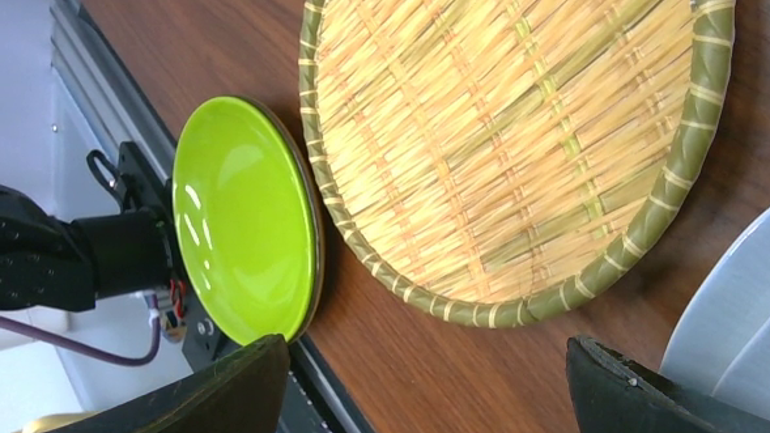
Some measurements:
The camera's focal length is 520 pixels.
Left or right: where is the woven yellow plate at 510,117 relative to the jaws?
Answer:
right
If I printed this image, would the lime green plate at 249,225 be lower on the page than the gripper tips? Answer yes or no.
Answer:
no
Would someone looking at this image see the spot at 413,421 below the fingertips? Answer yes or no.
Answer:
yes
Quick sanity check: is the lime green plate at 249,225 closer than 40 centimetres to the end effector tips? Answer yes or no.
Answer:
yes
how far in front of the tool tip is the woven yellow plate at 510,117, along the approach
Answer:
approximately 0.08 metres
